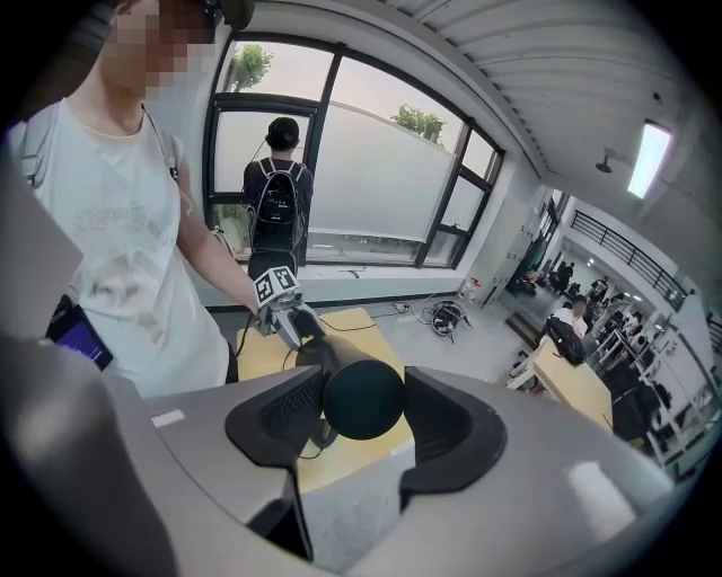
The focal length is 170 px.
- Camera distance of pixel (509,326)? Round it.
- 2.4 m
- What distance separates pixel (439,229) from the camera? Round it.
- 2.2 m
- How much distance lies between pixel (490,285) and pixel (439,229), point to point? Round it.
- 1.2 m
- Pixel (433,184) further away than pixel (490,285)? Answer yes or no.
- No
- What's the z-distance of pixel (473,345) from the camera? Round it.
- 1.9 m
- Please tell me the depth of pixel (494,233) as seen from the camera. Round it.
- 2.2 m
